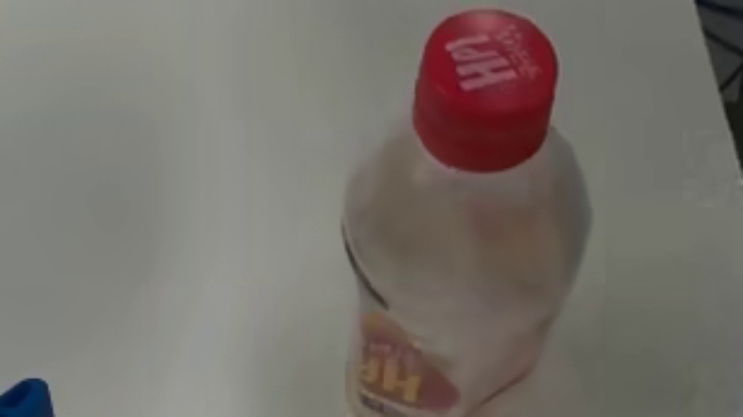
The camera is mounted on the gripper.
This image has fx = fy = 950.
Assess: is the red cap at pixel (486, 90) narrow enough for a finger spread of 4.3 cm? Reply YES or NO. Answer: YES
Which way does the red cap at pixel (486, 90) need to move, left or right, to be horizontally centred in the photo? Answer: left
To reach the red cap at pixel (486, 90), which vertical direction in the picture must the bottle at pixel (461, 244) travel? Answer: up
